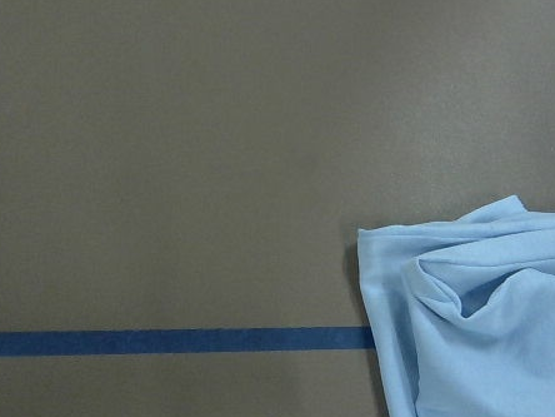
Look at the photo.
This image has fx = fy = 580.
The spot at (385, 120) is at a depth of 30.4 cm.
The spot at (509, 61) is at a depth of 32.5 cm.
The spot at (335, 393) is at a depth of 24.5 cm.
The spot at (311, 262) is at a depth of 27.1 cm.
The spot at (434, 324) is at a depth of 24.2 cm.
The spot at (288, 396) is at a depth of 24.5 cm.
